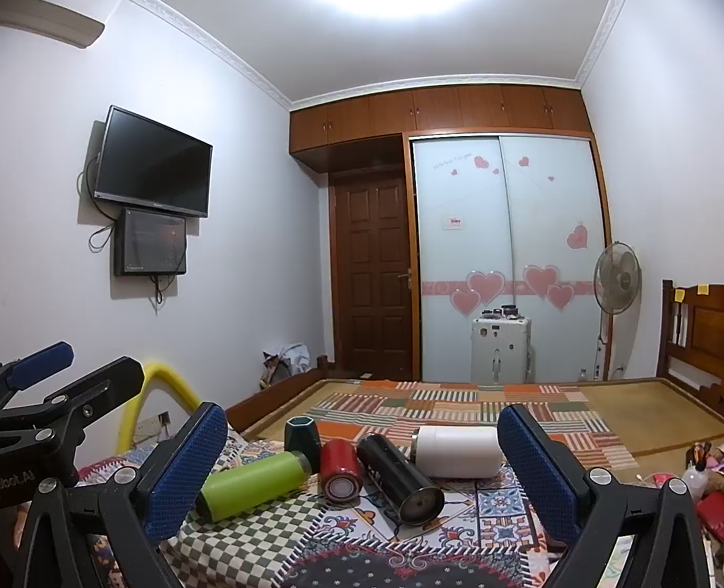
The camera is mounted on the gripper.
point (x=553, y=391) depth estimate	1.218 metres
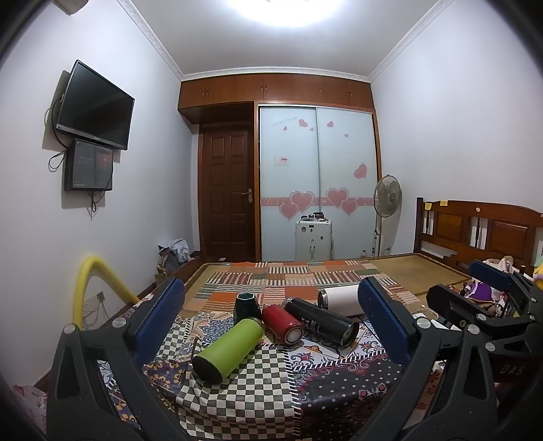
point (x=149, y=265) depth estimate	1.657 metres
